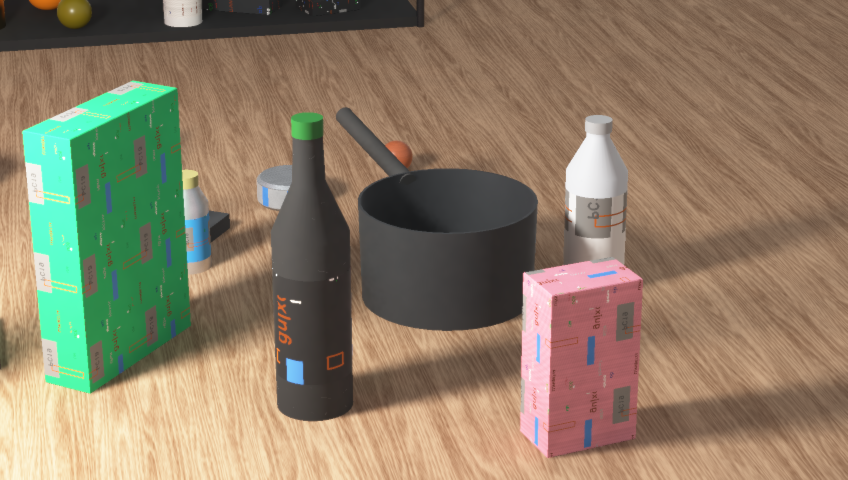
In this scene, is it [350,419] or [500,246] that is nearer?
[350,419]

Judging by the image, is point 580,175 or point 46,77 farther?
point 46,77

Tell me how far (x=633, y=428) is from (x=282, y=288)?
0.36 meters

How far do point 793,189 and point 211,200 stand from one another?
2.473 ft

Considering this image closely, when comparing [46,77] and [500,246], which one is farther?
[46,77]

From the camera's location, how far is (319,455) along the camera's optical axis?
1.72m

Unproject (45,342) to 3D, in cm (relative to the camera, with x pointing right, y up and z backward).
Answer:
(-38.3, -10.4, -184.5)

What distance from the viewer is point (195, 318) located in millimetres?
2008

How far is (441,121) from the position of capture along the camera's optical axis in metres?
2.63

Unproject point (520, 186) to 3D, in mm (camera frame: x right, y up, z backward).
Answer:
(110, 61, -2069)

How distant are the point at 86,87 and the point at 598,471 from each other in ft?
4.44

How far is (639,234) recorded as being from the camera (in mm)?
2229

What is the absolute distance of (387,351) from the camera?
76.00 inches

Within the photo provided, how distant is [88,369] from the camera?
6.006 ft

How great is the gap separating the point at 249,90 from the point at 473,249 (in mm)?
911

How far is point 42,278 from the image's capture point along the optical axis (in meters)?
1.82

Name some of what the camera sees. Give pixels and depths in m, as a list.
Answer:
- bottle (311,287): 1.732 m

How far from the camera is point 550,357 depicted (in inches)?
66.01
